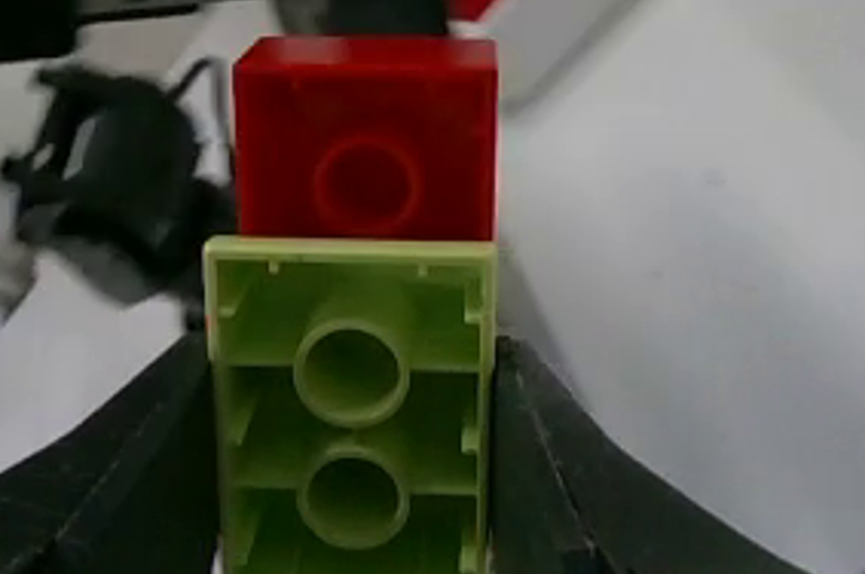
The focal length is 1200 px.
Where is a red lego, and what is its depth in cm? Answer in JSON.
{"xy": [365, 138], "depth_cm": 14.3}
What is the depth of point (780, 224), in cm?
39.0
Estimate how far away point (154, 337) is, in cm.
69.1
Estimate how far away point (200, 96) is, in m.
0.780
